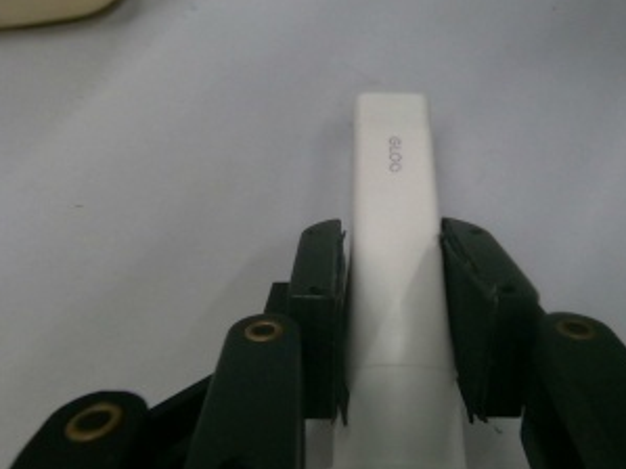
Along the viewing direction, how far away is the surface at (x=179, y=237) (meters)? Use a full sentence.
The surface at (x=179, y=237) has a depth from the camera of 0.126 m.
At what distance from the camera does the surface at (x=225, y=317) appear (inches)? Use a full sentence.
The distance between the lens and the surface at (x=225, y=317) is 4.5 in.
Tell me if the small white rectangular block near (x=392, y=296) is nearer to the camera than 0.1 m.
yep
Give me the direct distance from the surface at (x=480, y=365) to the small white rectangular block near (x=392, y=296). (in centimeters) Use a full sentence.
In the real scene, the surface at (x=480, y=365) and the small white rectangular block near (x=392, y=296) are separated by 1.8 cm, point to point.
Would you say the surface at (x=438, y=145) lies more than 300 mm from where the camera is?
nope
